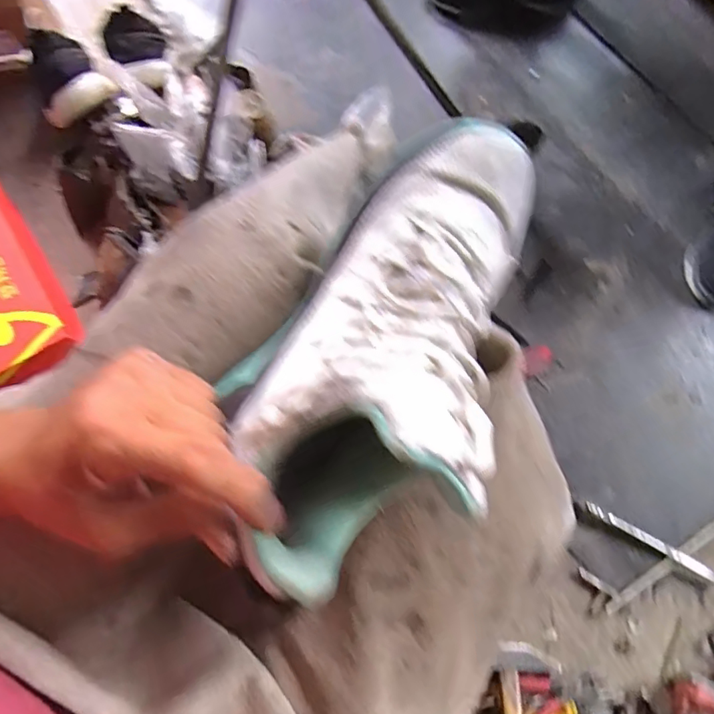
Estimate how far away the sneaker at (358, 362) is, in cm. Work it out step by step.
Edge pixels: (397, 151), (328, 599)
Actual size across the line of sight ≈ 23.1 cm
Apparent size = √((397 - 328)² + (599 - 151)²) = 453 px
Focal length ≈ 520 px
Distance = focal length · actual size / apparent size = 520 · 23.1 / 453 = 26.5 cm
